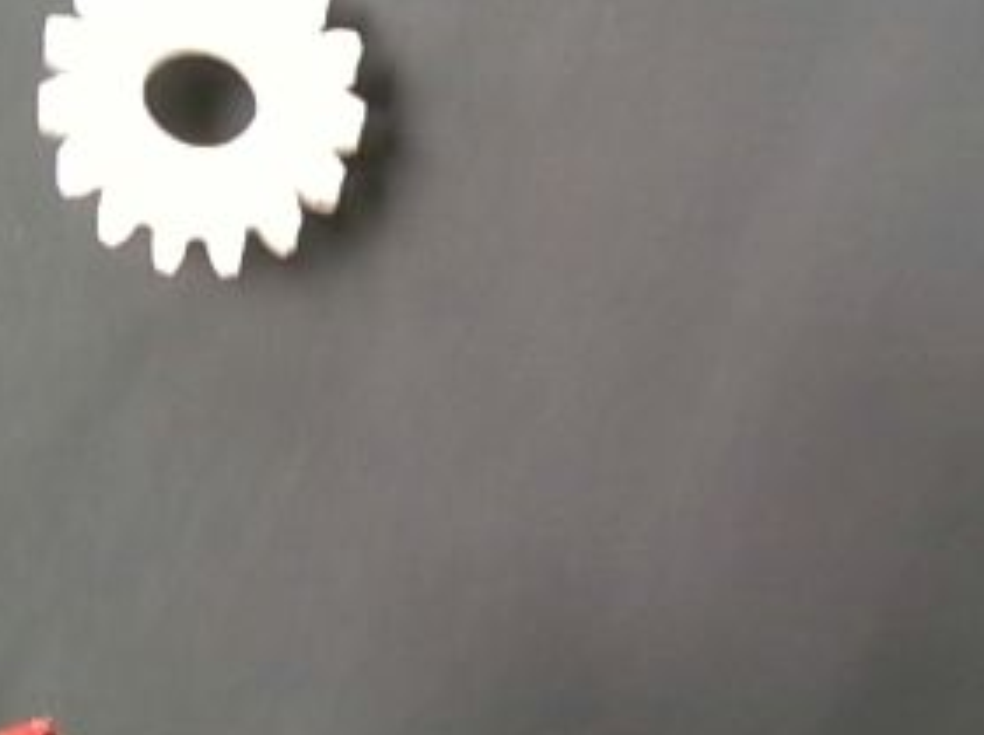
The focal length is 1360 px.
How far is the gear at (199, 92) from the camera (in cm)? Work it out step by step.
Actual size ≈ 3.9 cm
Opposite edges: (52, 77), (362, 109)
Size in pixels = √((362 − 52)² + (109 − 77)²) = 312 px
Distance from the camera = focal length × actual size ÷ size in pixels = 1360 × 3.9 ÷ 312 = 17.0 cm
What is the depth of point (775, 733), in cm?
20.9
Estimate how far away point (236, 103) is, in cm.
17.6
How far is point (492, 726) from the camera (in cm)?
20.9
